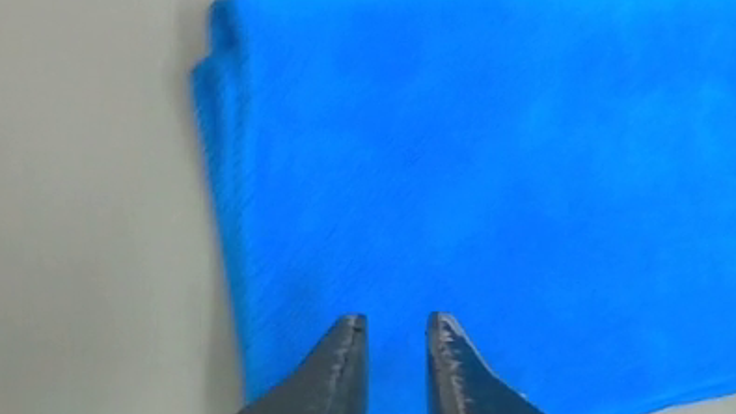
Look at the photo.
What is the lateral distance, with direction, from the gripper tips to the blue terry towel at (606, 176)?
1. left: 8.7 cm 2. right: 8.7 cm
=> 2.
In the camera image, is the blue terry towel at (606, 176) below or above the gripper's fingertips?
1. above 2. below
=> 1.
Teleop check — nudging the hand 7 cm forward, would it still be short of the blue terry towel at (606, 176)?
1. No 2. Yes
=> 2.
